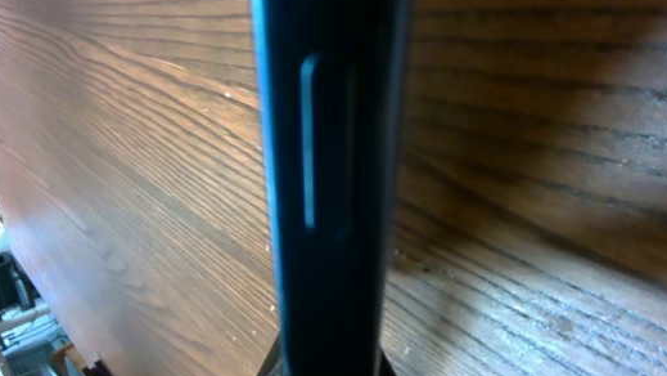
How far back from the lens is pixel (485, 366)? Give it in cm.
11.8 cm or so.
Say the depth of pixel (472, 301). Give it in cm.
Its depth is about 11.6 cm.
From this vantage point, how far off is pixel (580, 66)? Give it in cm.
Roughly 8.3 cm.
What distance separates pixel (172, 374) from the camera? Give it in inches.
That's 12.3 in.
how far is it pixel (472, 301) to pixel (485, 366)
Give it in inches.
That's roughly 0.8 in.
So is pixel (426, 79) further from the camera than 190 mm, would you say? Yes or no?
No.
